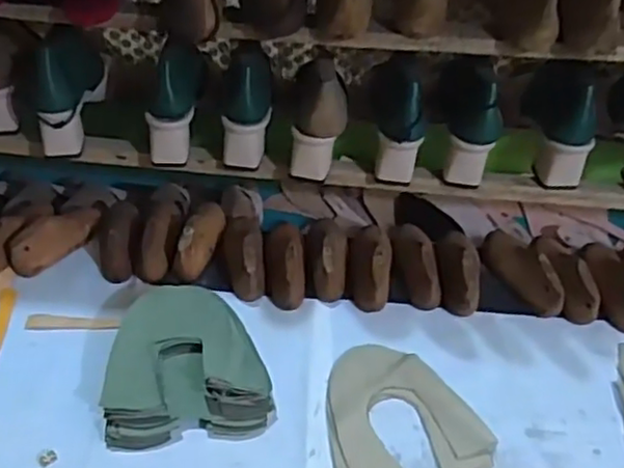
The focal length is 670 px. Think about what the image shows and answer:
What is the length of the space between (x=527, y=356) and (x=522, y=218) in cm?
43.9

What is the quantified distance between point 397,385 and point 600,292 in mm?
290

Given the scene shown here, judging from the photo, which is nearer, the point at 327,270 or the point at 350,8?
the point at 350,8

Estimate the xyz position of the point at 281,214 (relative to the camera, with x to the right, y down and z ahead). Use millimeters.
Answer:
(-53, -33, 1139)

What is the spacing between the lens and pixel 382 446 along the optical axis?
0.691 metres

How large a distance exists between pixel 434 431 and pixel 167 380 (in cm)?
28.8

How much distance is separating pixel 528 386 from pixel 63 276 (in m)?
0.572

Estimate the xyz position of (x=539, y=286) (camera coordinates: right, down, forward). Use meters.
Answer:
(0.271, 0.064, 0.827)

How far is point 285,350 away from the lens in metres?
0.768

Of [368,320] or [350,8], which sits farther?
[368,320]

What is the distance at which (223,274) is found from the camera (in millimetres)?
842

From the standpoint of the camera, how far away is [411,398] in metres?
0.735

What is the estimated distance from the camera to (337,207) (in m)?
1.151

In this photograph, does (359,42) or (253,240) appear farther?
(253,240)

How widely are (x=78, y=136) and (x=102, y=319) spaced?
22.9 cm

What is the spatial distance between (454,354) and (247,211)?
0.401 meters

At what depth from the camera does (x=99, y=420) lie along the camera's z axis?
68.4cm

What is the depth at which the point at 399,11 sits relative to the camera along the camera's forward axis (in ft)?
2.239

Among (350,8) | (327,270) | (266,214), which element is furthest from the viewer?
(266,214)

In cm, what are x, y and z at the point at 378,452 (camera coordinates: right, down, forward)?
(6.7, 22.4, 68.6)

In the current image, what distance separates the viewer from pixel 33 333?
2.491ft

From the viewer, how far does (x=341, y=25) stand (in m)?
0.667

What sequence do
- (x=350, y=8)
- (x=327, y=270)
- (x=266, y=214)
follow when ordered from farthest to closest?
(x=266, y=214) → (x=327, y=270) → (x=350, y=8)
